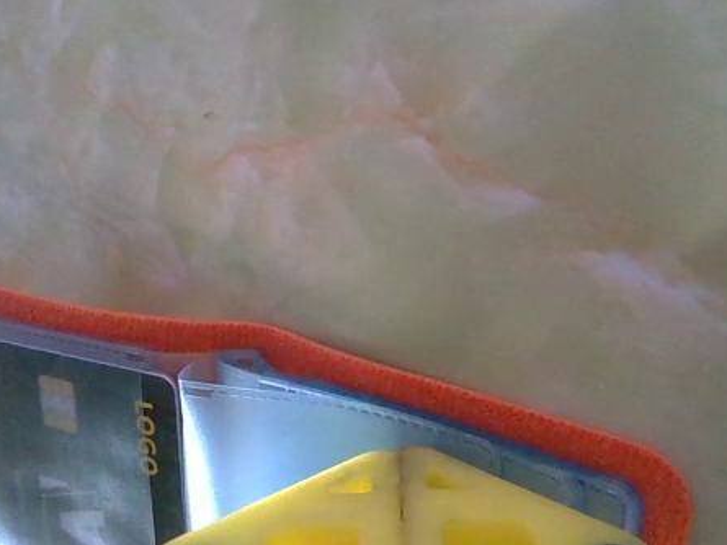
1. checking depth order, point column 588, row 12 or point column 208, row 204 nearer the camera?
point column 588, row 12
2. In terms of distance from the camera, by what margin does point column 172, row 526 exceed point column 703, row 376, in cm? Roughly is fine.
5
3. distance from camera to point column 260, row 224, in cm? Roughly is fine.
11
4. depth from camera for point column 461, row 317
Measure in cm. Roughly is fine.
9
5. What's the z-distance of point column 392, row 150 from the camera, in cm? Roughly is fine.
9
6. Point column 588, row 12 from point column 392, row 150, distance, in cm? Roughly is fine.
3
